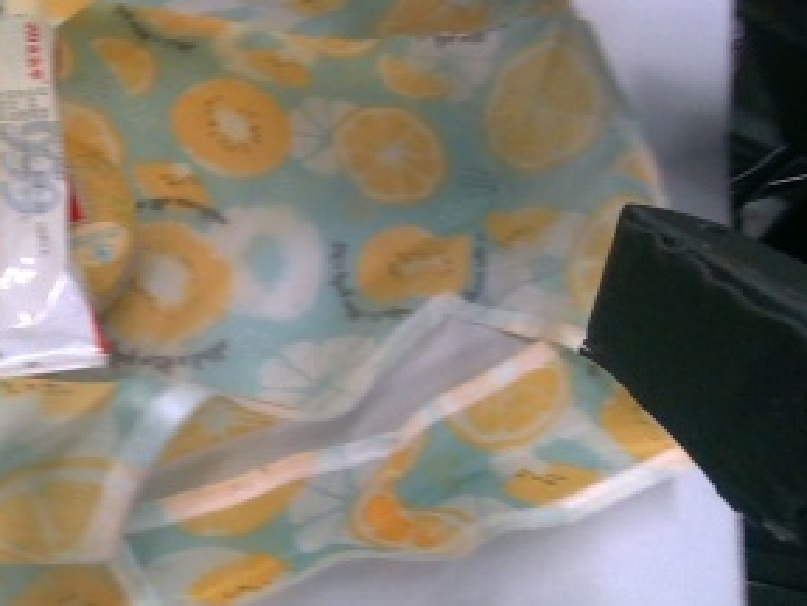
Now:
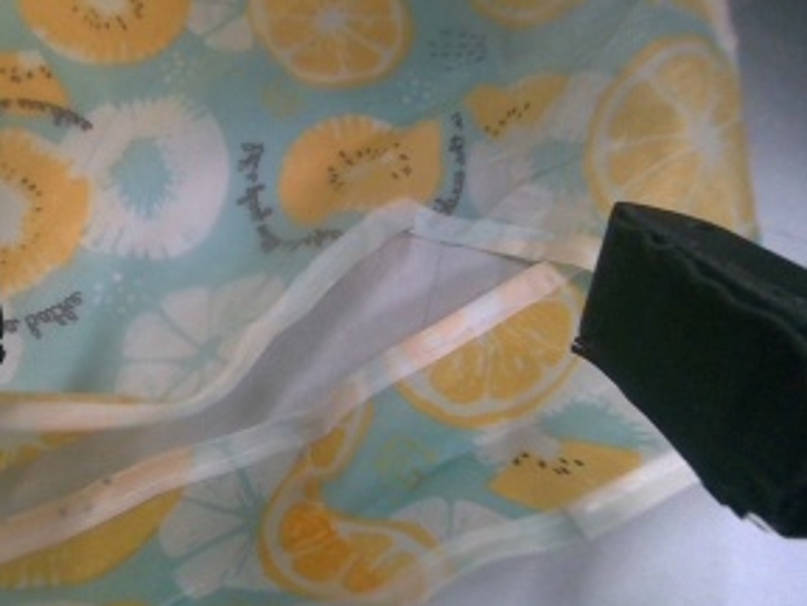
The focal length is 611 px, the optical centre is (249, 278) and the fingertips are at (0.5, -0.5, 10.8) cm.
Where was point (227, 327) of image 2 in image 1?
[336, 369]
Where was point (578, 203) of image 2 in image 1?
[562, 300]
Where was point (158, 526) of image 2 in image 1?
[289, 502]
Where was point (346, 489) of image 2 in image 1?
[408, 487]
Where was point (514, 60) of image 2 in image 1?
[518, 195]
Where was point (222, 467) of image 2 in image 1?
[336, 466]
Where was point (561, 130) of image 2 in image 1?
[551, 249]
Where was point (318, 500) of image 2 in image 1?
[391, 493]
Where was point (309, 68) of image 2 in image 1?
[376, 189]
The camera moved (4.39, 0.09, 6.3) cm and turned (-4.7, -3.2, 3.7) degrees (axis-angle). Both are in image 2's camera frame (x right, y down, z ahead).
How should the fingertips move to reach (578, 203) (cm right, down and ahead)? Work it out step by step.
Match in image 1: (562, 300)
Lens distortion: small
With the camera's turn undone = (562, 300) rotated by (4.7, 3.2, -3.7) degrees = (606, 228)
Parallax in x = 606 − 578 = 28 px
Pixels from centre = 606 − 249 = 357 px
Depth = (focal length × move right − pixels from centre × move ahead) / parallax = (611 × 4.39 − 357 × 6.3) / 28 = (2682.29 − 2249.1) / 28 = 433.19 / 28 = 15.5 cm
Right of the camera = (x − centre x) × depth / focal length = (578 − 249) × 15.5 / 611 = 8.3 cm
Down from the camera = (y − centre y) × depth / focal length = (203 − 278) × 15.5 / 611 = -1.9 cm
Offset = (right, down, depth) − fingertips = (8.3, -1.9, 15.5) − (0.5, -0.5, 10.8) = (7.8, -1.4, 4.7) cm
Between the fingers? no
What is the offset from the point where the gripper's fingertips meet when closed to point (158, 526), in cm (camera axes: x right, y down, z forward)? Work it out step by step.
Match in image 1: (289, 502)
Lens distortion: small
With the camera's turn undone = (289, 502) rotated by (4.7, 3.2, -3.7) degrees = (334, 444)
Parallax in x = 334 − 158 = 176 px
Pixels from centre = 334 − 249 = 85 px
Depth = (focal length × move right − pixels from centre × move ahead) / parallax = (611 × 4.39 − 85 × 6.3) / 176 = (2682.29 − 535.5) / 176 = 2146.79 / 176 = 12.2 cm
Right of the camera = (x − centre x) × depth / focal length = (158 − 249) × 12.2 / 611 = -1.8 cm
Down from the camera = (y − centre y) × depth / focal length = (526 − 278) × 12.2 / 611 = 5.0 cm
Offset = (right, down, depth) − fingertips = (-1.8, 5.0, 12.2) − (0.5, -0.5, 10.8) = (-2.3, 5.5, 1.4) cm
Between the fingers? no
